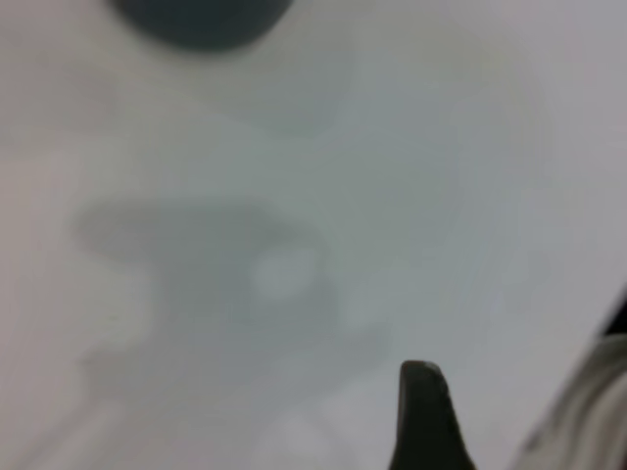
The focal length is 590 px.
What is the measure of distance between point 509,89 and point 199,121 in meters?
0.204

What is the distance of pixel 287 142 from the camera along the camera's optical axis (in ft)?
1.083

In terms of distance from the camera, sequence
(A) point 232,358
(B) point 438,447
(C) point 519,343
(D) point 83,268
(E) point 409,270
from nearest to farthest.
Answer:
1. (B) point 438,447
2. (D) point 83,268
3. (A) point 232,358
4. (E) point 409,270
5. (C) point 519,343

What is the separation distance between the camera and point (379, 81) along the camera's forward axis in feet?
1.153

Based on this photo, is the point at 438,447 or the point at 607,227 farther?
the point at 607,227

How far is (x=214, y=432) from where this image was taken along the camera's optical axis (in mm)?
318

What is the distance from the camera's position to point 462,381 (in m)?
0.377

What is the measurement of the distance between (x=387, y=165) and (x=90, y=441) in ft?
0.715

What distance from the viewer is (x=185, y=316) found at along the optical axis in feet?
1.018

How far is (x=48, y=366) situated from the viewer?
28.7cm

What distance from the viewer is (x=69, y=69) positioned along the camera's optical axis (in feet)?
0.944

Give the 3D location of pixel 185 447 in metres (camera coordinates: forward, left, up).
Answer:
(0.313, 0.064, -0.108)

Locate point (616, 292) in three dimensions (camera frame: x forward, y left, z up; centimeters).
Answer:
(42.2, -21.7, -3.7)

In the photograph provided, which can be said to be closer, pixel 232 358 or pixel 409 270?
pixel 232 358

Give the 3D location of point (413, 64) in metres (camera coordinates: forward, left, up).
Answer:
(0.360, -0.063, 0.106)

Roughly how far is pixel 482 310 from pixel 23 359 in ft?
0.867

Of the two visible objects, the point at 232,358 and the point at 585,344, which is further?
the point at 585,344

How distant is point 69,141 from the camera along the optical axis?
0.945 ft

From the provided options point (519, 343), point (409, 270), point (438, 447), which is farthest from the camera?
point (519, 343)

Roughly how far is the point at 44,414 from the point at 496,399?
267mm

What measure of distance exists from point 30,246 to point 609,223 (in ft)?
1.209

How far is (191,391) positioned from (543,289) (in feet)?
0.782

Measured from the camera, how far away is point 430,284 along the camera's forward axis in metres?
0.366
